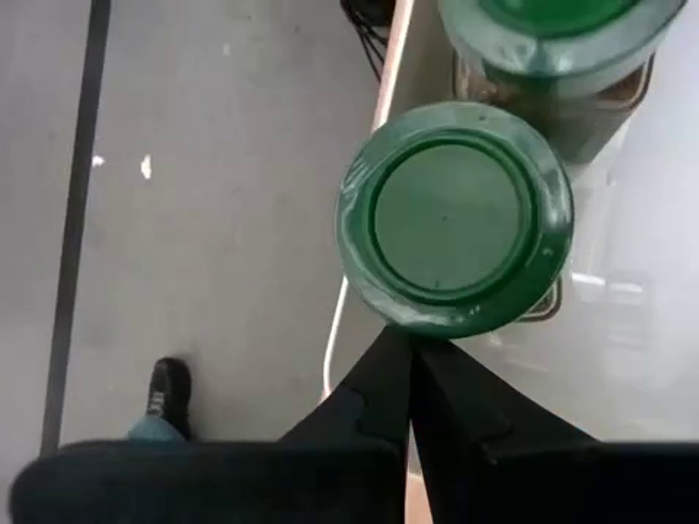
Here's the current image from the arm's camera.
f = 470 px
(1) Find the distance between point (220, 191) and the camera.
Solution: Estimated at 120.0 cm.
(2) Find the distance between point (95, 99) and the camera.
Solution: Estimated at 132.1 cm.
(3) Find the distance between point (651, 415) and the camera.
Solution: Estimated at 16.9 cm.
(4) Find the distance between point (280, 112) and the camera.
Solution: Estimated at 113.6 cm.
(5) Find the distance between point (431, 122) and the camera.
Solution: Estimated at 8.8 cm.
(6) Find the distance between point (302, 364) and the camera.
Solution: Estimated at 113.8 cm.
